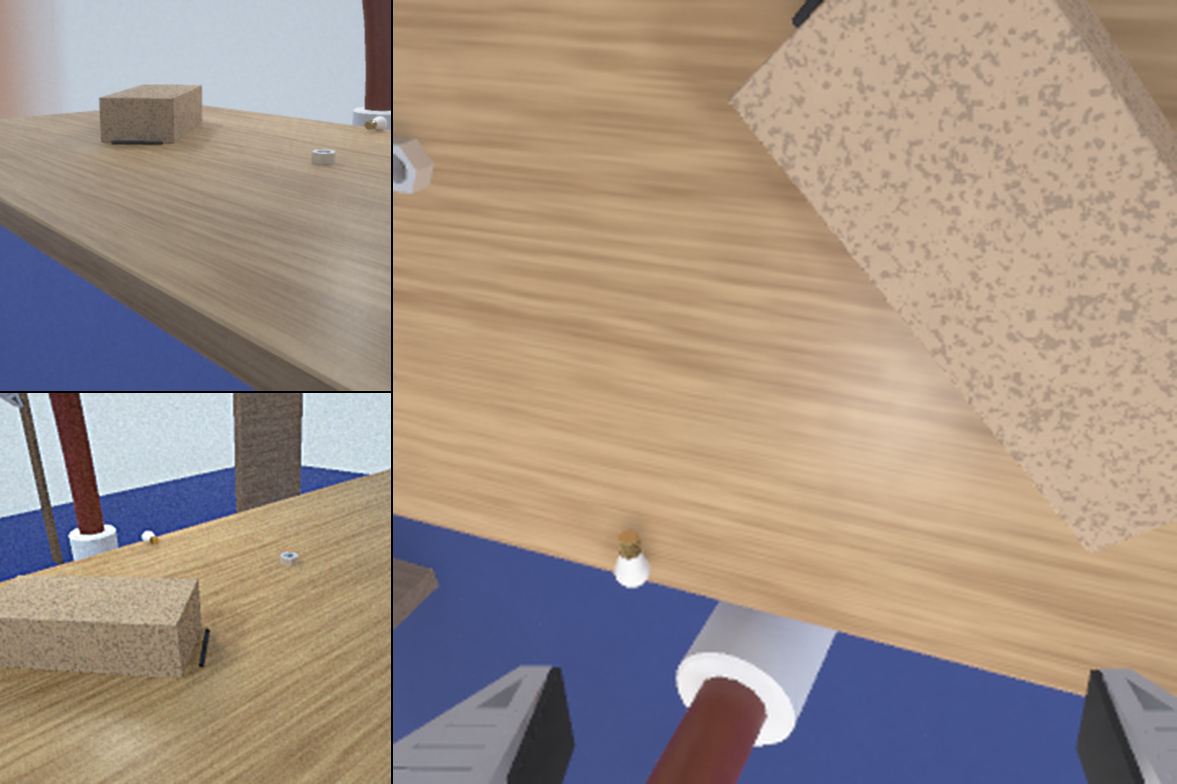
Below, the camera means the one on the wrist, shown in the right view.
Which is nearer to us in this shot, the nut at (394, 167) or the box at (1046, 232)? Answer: The box.
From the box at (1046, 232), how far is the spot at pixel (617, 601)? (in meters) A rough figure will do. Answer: 1.97m.
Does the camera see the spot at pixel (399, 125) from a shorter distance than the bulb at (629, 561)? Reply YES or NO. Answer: YES.
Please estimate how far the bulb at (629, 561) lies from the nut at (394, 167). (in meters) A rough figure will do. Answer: 0.27m.
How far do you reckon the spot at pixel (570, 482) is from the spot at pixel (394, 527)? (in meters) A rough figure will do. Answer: 1.99m.
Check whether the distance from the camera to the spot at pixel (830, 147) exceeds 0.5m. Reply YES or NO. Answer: NO.
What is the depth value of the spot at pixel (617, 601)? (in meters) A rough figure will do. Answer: 2.10m.
